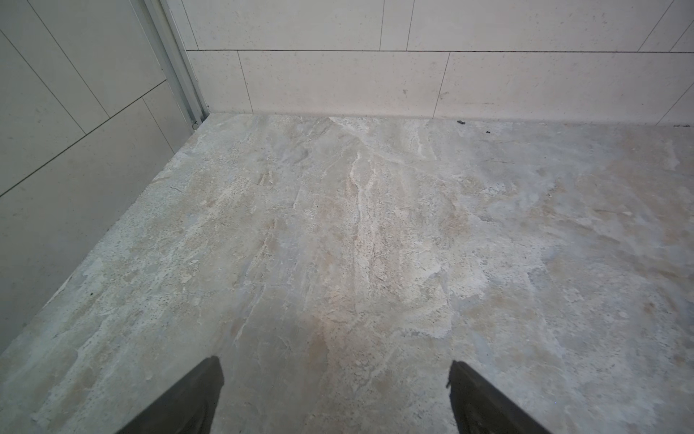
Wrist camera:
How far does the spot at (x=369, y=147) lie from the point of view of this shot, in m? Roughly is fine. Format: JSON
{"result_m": 0.32}
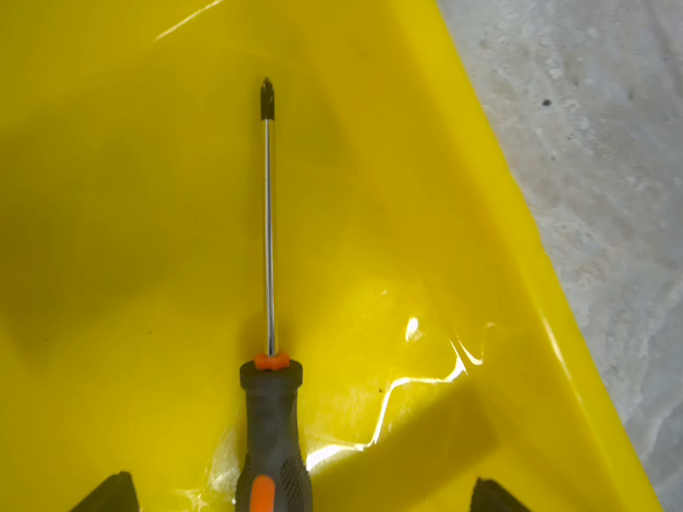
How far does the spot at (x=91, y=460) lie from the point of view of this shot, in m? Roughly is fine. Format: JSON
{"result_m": 0.15}
